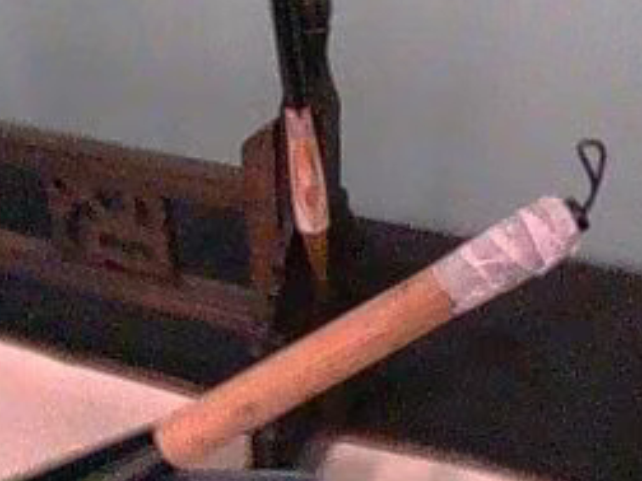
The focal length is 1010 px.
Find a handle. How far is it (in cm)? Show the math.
Location: (541, 235)
Edges: (166, 454), (573, 217)
Size in pixels = √((573 - 166)² + (454 - 217)²) = 471 px
Real size ≈ 11.4 cm
Distance from the camera = focal length · real size / size in pixels = 1010 · 11.4 / 471 = 24.4 cm
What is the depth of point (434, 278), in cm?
23.0
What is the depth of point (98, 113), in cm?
53.7
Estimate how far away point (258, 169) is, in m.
0.301
